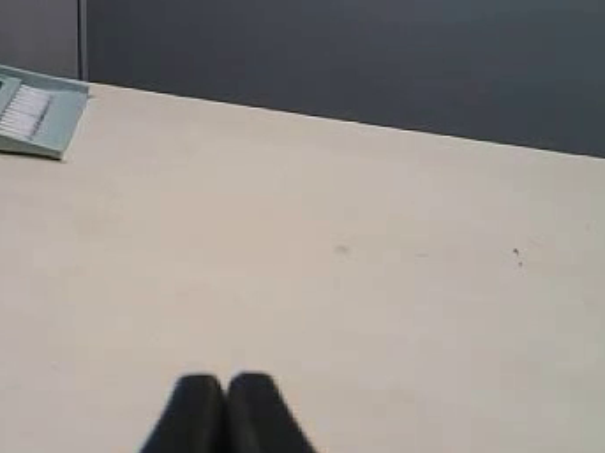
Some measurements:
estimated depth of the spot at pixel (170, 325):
443 millimetres
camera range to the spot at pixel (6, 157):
576 millimetres
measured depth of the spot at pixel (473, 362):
451 millimetres
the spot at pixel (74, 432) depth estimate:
371 millimetres
